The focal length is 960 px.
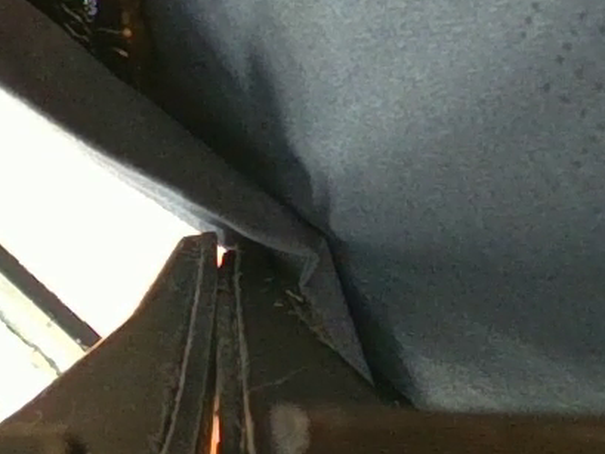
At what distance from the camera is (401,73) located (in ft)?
0.29

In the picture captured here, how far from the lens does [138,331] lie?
103 mm

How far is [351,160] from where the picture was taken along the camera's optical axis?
4.22 inches

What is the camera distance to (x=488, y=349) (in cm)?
11.7

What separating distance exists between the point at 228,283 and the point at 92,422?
0.148 ft

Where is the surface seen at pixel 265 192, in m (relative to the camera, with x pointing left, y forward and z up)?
(0.005, 0.125, 0.005)

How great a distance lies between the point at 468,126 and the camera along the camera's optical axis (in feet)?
0.29

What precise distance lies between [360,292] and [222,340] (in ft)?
0.11

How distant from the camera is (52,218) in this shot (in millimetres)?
236

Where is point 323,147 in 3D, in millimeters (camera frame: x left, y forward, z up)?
(-2, 109, 9)

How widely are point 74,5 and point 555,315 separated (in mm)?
69

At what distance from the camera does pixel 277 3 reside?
0.09m

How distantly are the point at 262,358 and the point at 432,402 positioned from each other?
56mm

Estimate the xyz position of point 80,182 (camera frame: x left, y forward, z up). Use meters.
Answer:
(0.046, 0.192, 0.009)

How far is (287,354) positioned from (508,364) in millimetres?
34

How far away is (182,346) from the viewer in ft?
0.33

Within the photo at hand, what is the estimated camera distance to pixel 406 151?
0.320 feet
